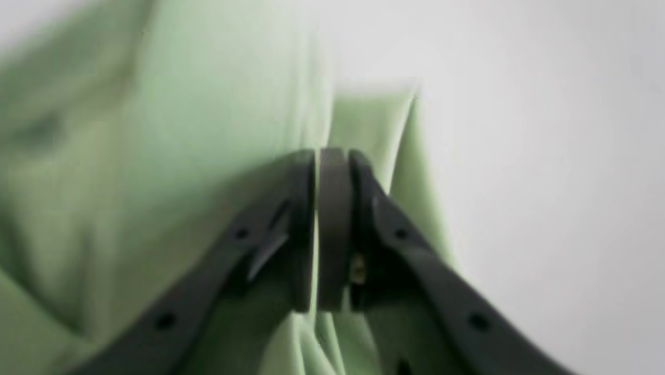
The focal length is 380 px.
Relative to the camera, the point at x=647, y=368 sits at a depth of 5.4 in.
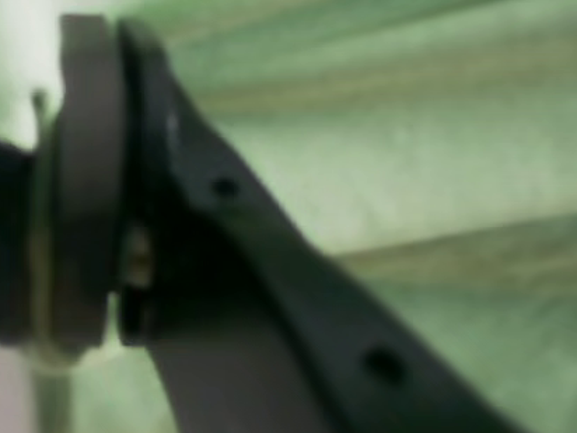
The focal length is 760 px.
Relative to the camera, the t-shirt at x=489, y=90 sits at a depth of 5.7 in.
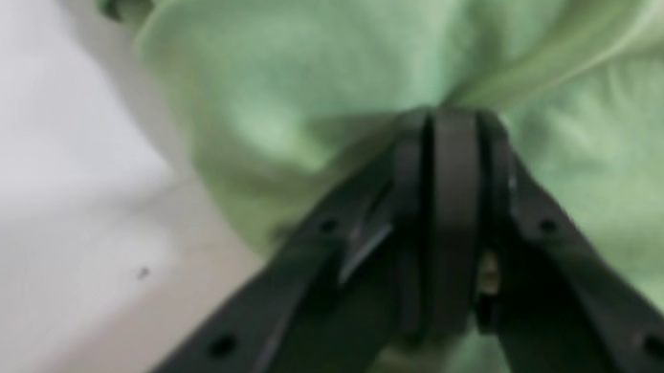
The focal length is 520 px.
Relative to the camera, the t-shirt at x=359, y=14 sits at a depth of 4.3 in.
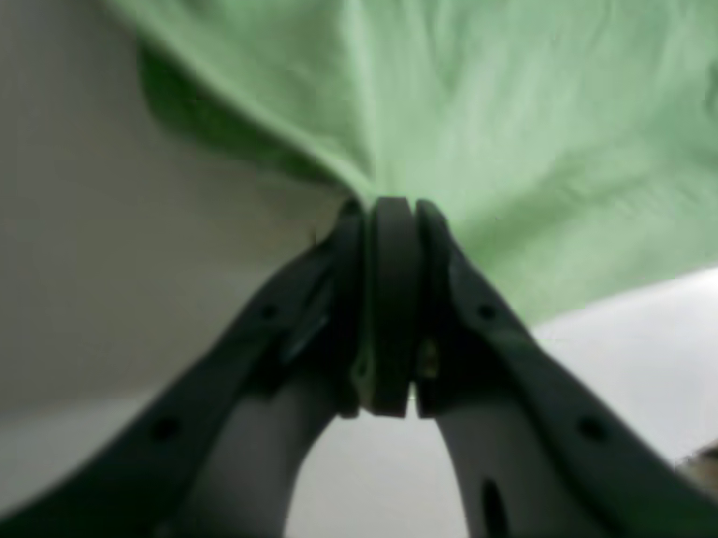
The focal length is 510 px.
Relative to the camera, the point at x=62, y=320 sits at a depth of 7.7 in.
